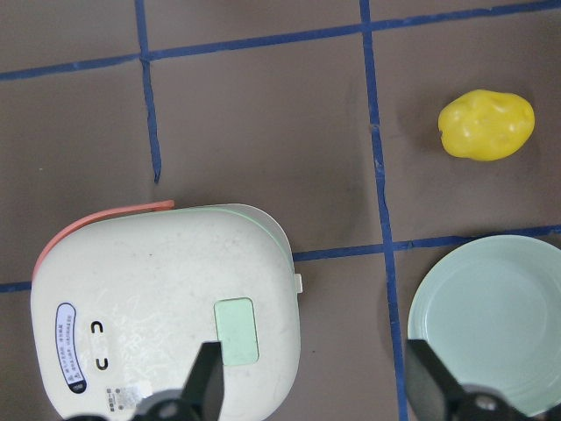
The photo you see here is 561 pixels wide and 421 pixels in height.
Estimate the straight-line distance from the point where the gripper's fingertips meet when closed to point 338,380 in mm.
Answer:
335

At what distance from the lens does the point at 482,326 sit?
0.445 m

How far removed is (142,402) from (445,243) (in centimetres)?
33.7

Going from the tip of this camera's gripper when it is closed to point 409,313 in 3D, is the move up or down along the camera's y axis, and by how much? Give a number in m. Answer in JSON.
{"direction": "down", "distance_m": 0.052}

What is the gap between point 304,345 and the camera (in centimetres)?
46.1

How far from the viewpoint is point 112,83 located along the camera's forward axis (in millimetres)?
454

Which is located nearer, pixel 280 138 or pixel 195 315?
pixel 195 315

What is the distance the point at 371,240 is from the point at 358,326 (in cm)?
9.9

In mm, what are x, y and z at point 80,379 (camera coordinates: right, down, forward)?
(-142, 119, 279)

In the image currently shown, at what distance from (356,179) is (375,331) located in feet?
0.568

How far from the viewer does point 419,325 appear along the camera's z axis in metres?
0.438

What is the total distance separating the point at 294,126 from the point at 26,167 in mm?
310

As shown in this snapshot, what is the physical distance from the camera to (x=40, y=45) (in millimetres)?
454

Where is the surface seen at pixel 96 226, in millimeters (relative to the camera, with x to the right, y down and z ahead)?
(-135, 14, 290)

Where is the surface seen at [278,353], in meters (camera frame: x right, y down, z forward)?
(-0.005, 0.100, 0.279)

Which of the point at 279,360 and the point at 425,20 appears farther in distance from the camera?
the point at 425,20

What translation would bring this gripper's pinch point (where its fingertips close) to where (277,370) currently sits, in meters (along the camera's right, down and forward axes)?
(-0.017, 0.053, 0.121)

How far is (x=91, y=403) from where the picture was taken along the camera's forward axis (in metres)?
0.280

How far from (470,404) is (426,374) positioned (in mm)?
22

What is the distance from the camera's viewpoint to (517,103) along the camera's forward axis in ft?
1.288

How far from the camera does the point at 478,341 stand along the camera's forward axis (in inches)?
17.56

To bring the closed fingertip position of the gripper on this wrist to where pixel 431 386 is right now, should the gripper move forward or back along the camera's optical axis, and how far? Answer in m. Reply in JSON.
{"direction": "back", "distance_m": 0.035}

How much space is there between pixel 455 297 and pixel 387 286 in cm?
7.2

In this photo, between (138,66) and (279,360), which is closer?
(279,360)

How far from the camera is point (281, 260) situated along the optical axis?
28.9 centimetres
